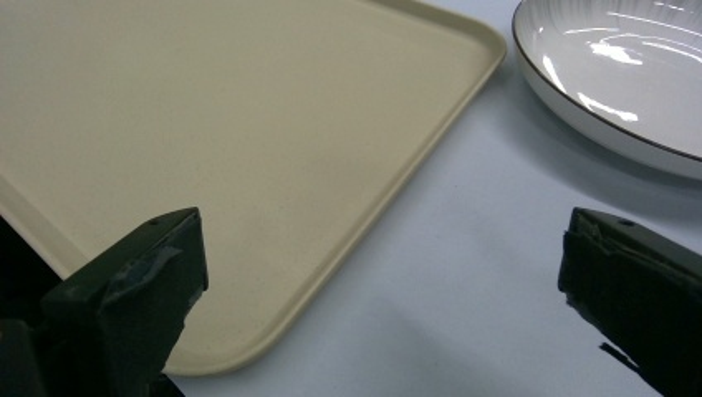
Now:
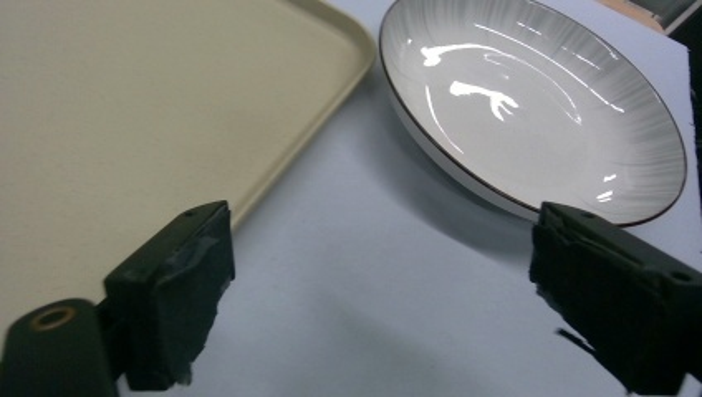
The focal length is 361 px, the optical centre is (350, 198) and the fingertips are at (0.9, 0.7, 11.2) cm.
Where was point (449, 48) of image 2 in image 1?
[578, 38]
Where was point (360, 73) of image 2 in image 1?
[490, 68]
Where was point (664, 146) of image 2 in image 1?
out of view
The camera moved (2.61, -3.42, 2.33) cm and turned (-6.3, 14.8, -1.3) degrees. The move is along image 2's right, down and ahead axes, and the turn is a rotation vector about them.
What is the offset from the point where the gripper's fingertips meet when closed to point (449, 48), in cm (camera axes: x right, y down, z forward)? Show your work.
In image 1: (578, 38)
Lens distortion: small
With the camera's turn undone = (578, 38) rotated by (6.3, -14.8, 1.3) degrees = (475, 15)
Parallax in y = 15 - 48 = -33 px
Pixels from centre = 15 - 198 = -183 px
Depth = (focal length * move down - pixels from centre * move ahead) / parallax = (361 * (-3.42) - (-183) * 2.33) / (-33) = (-1234.62 - (-426.39)) / (-33) = -808.23 / (-33) = 24.5 cm
Right of the camera = (x - centre x) * depth / focal length = (449 - 350) * 24.5 / 361 = 6.7 cm
Down from the camera = (y - centre y) * depth / focal length = (48 - 198) * 24.5 / 361 = -10.2 cm
Offset = (right, down, depth) - fingertips = (6.7, -10.2, 24.5) - (0.9, 0.7, 11.2) = (5.8, -10.9, 13.3) cm
Would the fingertips close on that exact spot? no
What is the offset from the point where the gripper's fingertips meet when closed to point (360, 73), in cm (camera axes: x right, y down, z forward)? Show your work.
In image 1: (490, 68)
Lens distortion: small
With the camera's turn undone = (490, 68) rotated by (6.3, -14.8, 1.3) degrees = (397, 33)
Parallax in y = 33 - 73 = -40 px
Pixels from centre = 33 - 198 = -165 px
Depth = (focal length * move down - pixels from centre * move ahead) / parallax = (361 * (-3.42) - (-165) * 2.33) / (-40) = (-1234.62 - (-384.45)) / (-40) = -850.17 / (-40) = 21.3 cm
Right of the camera = (x - centre x) * depth / focal length = (360 - 350) * 21.3 / 361 = 0.6 cm
Down from the camera = (y - centre y) * depth / focal length = (73 - 198) * 21.3 / 361 = -7.4 cm
Offset = (right, down, depth) - fingertips = (0.6, -7.4, 21.3) - (0.9, 0.7, 11.2) = (-0.3, -8.1, 10.1) cm
Would the fingertips close on that exact spot? no
